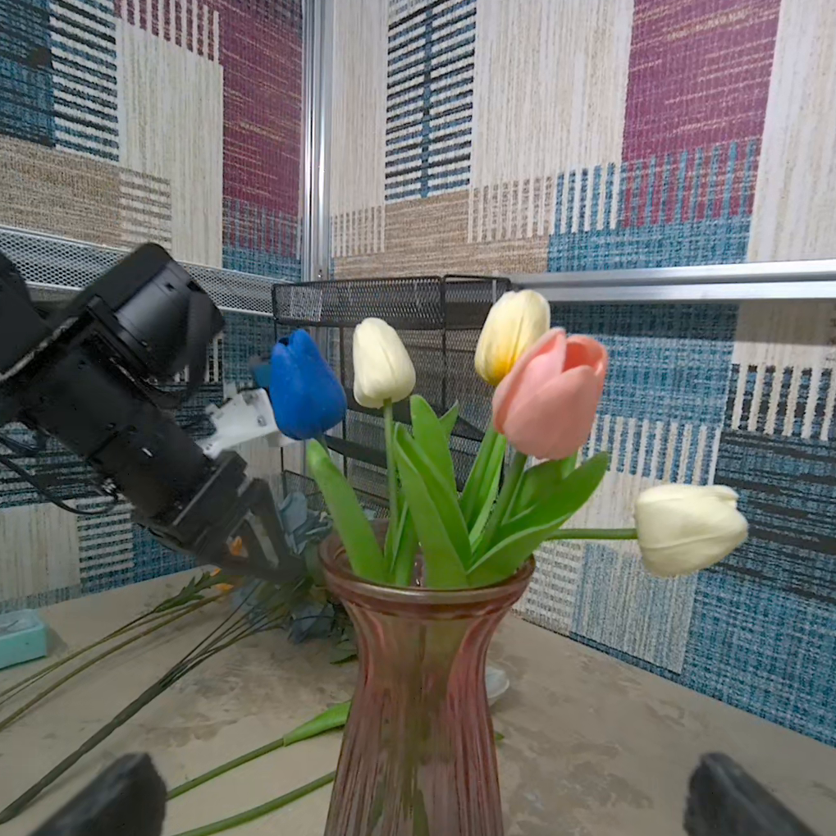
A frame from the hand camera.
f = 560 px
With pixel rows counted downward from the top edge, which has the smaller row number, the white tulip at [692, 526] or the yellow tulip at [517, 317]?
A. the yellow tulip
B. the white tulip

A. the yellow tulip

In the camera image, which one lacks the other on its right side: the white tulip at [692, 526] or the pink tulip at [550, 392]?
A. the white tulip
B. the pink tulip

A. the white tulip

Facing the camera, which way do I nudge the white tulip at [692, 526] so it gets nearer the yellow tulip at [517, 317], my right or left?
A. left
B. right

B. right

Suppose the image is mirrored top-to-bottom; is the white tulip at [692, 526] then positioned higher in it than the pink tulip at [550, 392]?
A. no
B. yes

B. yes

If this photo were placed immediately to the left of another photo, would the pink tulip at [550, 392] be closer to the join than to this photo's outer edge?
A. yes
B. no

A. yes

